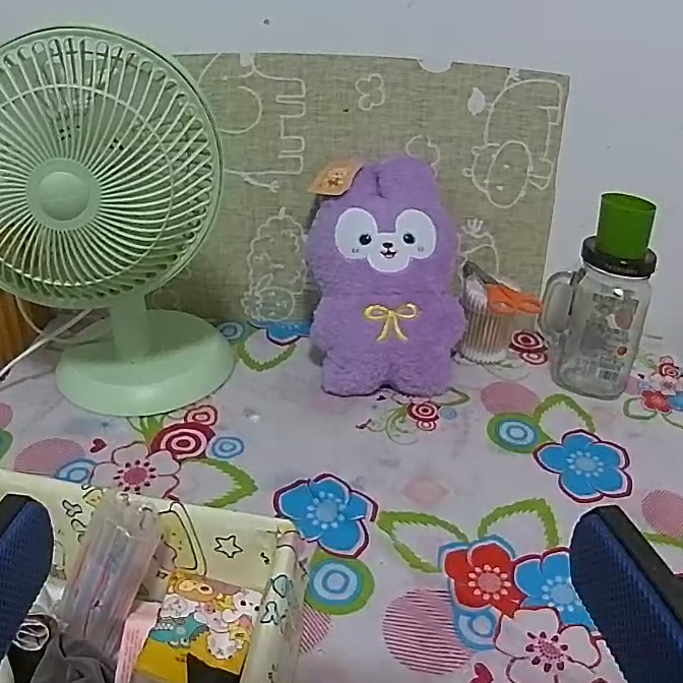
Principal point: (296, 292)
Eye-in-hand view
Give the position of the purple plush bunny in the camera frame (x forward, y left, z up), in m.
[0.504, -0.064, 0.023]
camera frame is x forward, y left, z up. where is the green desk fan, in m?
[0.378, 0.137, 0.067]
